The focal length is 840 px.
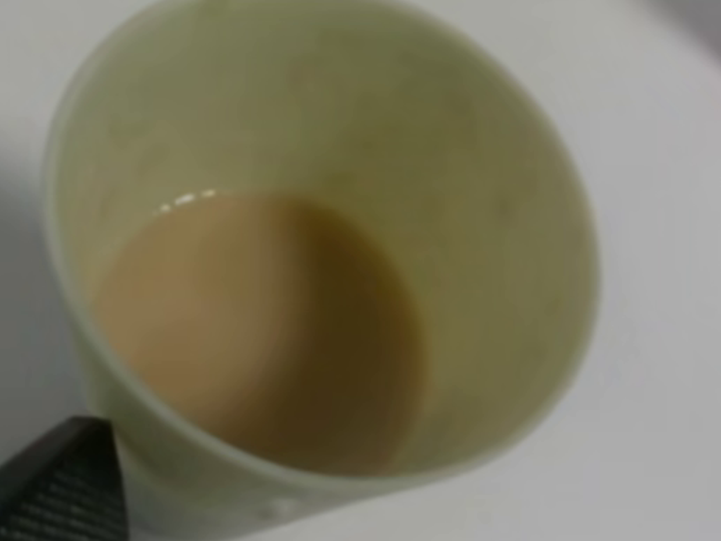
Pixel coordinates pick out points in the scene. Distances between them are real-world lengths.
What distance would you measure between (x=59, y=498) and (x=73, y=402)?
0.101 meters

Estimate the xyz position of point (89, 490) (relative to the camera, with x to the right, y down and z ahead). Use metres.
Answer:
(-0.036, 0.029, 0.113)

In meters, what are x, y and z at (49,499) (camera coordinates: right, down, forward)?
(-0.037, 0.027, 0.103)

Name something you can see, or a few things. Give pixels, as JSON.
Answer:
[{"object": "pale yellow-green cup", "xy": [320, 247]}]

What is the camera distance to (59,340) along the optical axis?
8.18 inches

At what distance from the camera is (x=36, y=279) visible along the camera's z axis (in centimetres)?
21.4

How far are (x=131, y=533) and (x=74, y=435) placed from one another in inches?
3.41

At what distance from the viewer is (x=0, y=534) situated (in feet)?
0.303

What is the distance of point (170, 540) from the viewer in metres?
0.193

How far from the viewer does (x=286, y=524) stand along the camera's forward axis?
20.1 cm

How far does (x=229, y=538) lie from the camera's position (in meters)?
0.195

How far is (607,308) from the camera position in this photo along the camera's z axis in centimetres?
27.5

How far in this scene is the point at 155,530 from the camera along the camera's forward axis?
0.624 ft
